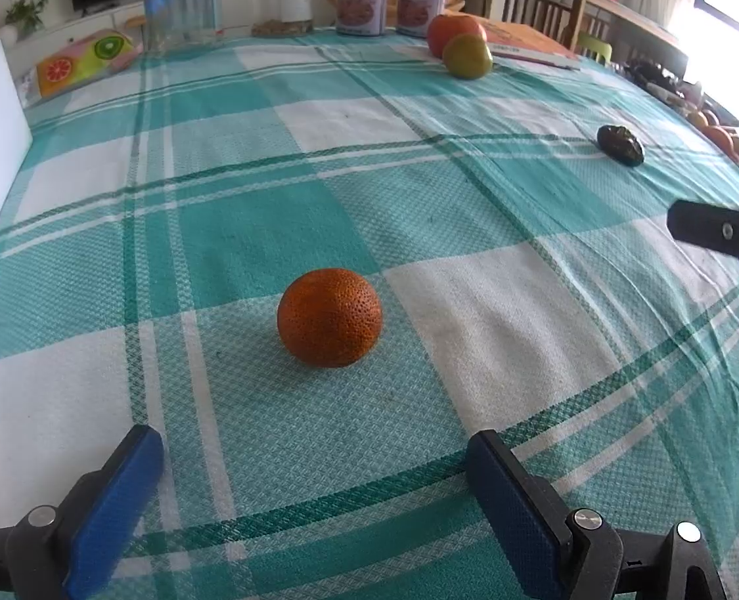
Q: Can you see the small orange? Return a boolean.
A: true
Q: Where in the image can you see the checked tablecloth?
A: <481, 308>
